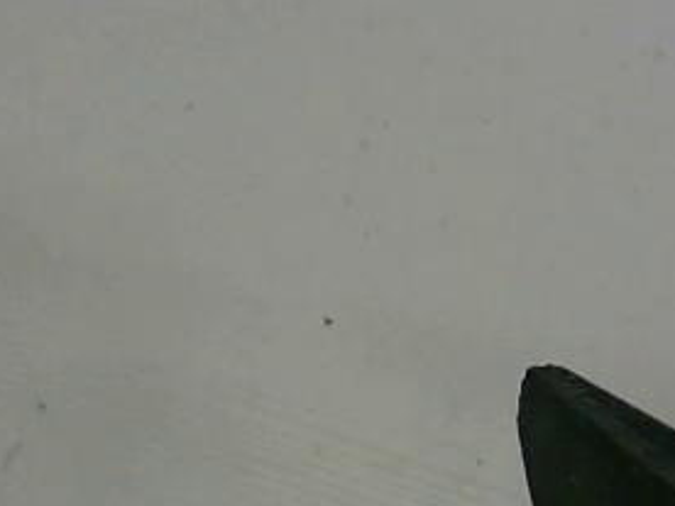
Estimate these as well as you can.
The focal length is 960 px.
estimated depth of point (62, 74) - 43.1 centimetres
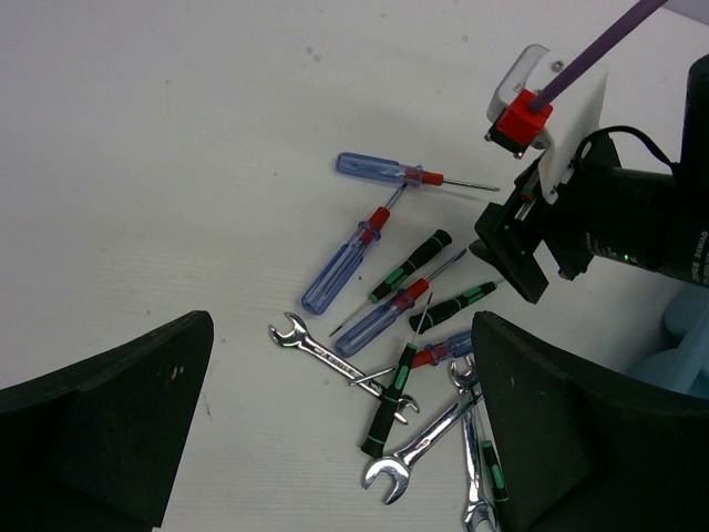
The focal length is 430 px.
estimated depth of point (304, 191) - 39.2 centimetres
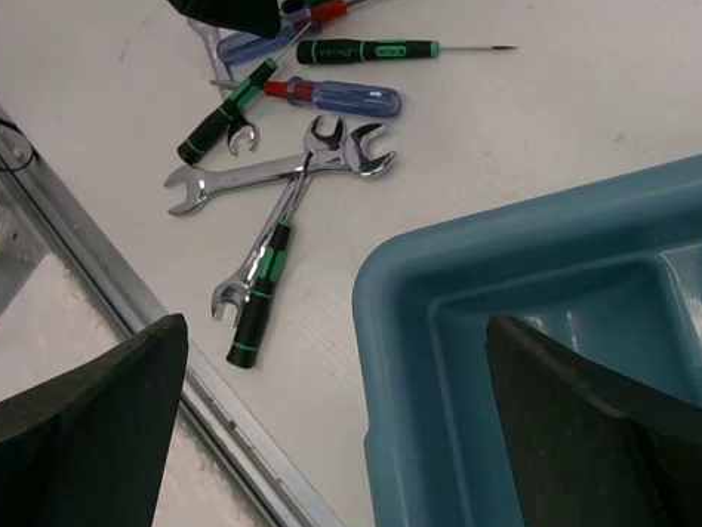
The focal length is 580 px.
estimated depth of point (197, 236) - 41.7 centimetres
